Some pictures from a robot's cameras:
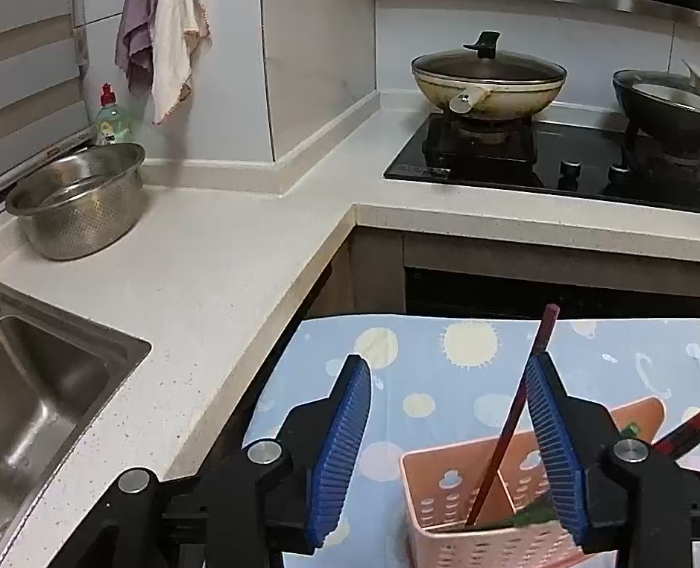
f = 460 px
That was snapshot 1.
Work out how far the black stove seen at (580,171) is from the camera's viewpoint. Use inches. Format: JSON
{"answer_in": 30.3}
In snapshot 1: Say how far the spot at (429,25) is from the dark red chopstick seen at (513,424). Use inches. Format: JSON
{"answer_in": 43.1}
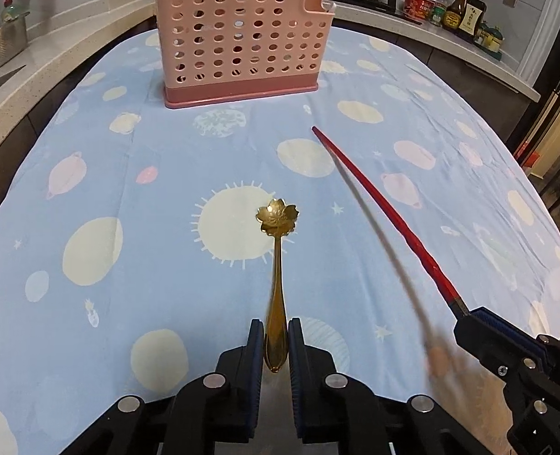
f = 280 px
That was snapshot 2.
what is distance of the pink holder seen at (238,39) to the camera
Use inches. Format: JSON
{"answer_in": 9.0}
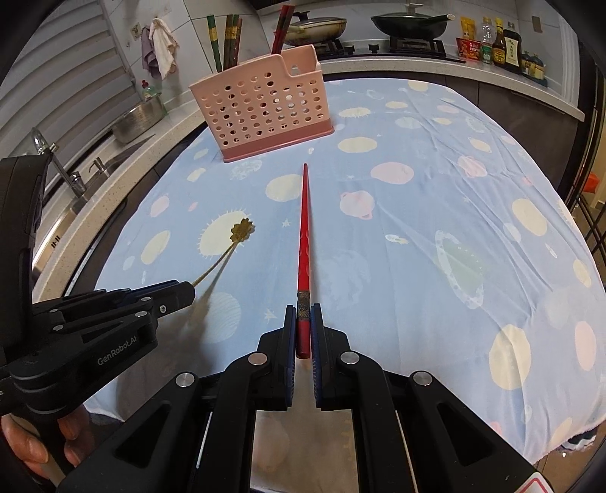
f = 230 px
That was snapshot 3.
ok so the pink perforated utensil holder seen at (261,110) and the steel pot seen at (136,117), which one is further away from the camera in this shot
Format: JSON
{"answer": "steel pot"}
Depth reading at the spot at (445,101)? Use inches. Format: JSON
{"answer_in": 14.1}
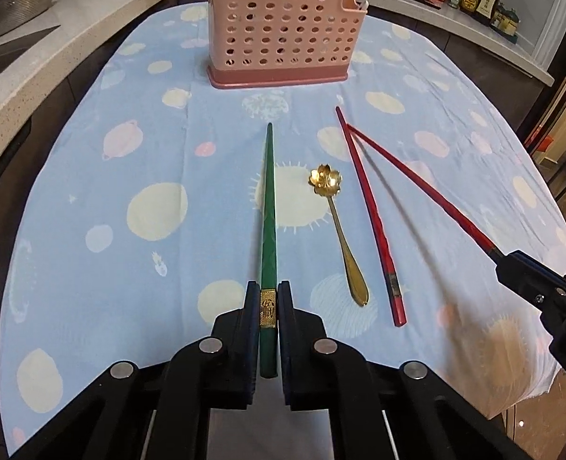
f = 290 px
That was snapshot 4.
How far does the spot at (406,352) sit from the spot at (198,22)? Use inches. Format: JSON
{"answer_in": 22.2}
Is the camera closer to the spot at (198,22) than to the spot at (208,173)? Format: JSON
{"answer": false}
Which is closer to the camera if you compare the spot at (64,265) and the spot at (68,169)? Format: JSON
{"answer": "spot at (64,265)"}
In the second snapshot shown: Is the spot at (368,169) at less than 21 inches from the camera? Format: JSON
{"answer": true}
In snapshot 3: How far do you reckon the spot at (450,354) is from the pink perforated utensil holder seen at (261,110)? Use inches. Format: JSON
{"answer_in": 13.7}
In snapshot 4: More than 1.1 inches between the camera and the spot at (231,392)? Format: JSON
{"answer": true}
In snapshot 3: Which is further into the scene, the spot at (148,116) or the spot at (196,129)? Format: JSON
{"answer": "spot at (148,116)"}
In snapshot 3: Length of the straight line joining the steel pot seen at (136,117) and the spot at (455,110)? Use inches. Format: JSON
{"answer_in": 38.9}
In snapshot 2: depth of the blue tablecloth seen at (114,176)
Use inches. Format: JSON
{"answer_in": 7.8}
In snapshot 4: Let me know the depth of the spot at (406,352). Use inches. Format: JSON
{"answer_in": 6.9}
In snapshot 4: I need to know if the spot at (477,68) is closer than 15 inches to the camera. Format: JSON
{"answer": false}
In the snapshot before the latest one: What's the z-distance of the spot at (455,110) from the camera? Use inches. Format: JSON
{"answer_in": 12.8}
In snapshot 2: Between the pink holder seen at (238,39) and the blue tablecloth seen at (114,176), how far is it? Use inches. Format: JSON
{"answer_in": 6.8}
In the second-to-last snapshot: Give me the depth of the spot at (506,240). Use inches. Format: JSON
{"answer_in": 6.1}
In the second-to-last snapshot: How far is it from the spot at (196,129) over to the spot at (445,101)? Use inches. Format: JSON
{"answer_in": 24.2}
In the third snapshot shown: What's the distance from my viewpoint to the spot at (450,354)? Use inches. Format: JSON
{"answer_in": 4.7}
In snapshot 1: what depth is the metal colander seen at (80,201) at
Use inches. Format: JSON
{"answer_in": 23.9}
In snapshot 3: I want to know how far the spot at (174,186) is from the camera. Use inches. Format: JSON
{"answer_in": 13.6}
